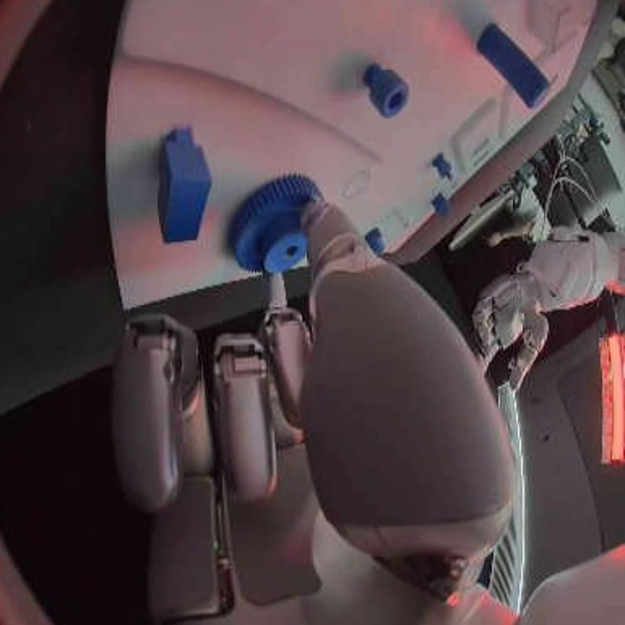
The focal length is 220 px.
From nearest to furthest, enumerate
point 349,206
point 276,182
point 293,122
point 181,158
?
1. point 181,158
2. point 293,122
3. point 276,182
4. point 349,206

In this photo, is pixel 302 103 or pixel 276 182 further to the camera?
pixel 276 182

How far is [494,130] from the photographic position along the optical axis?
0.492ft

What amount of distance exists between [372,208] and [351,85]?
5.22 inches

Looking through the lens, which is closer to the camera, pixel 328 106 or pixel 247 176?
pixel 328 106

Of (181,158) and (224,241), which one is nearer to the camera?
(181,158)

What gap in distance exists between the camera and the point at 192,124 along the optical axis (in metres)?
0.06

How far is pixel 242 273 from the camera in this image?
16.0 cm

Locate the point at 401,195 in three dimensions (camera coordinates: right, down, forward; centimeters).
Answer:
(8.9, -9.6, 19.8)

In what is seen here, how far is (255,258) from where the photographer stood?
124 mm

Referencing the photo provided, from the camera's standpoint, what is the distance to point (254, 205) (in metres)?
0.10

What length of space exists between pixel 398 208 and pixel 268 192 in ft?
0.57

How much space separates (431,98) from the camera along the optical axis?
8.7 cm

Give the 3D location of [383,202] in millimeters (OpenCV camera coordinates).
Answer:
(67, -85, 190)

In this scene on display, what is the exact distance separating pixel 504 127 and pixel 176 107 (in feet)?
0.99

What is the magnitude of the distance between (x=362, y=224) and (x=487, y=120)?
0.15m

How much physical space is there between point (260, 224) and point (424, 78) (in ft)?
0.33

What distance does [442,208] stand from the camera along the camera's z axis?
25.0 centimetres

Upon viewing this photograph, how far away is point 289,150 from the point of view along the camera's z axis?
0.304ft

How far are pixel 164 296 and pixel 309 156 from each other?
0.11 metres

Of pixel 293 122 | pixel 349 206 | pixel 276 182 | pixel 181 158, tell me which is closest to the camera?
pixel 181 158

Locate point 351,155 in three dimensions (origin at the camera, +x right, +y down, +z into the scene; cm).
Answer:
(2.2, -7.6, 11.7)

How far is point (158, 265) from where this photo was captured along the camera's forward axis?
0.10m
